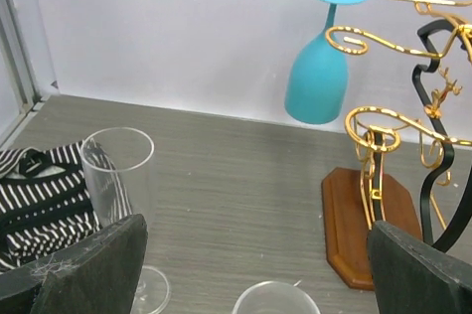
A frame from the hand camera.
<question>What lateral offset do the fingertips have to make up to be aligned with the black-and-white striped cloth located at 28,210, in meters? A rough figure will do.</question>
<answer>Estimate: 0.29 meters left.</answer>
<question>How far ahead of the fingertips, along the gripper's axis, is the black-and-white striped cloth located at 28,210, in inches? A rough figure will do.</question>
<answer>8 inches more.</answer>
